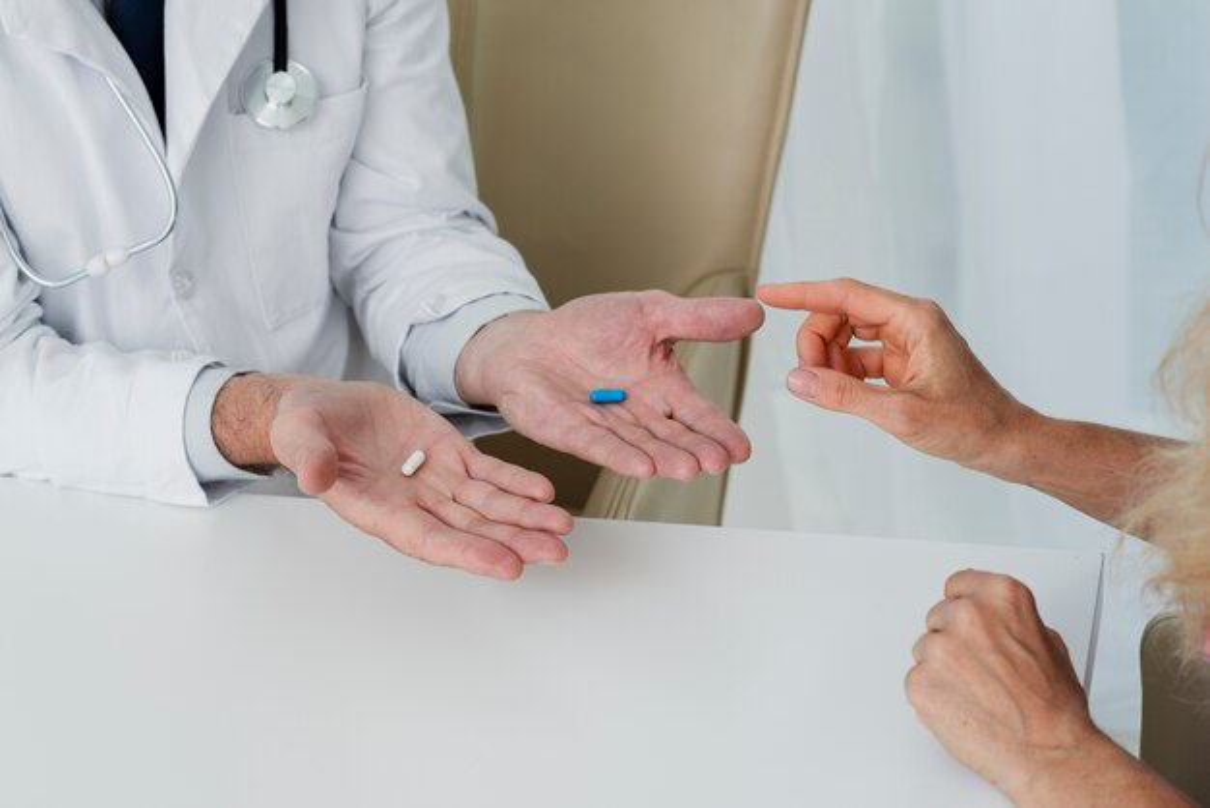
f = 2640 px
Work out how far the stethoscope chest piece is from the camera's viewpoint. I need it in meters. A rough figure will do. -> around 1.7 metres
Before the grasp: does the stethoscope chest piece fit within a 0.06 metres grip aperture? Write 1 for yes and 0 for no. -> 1
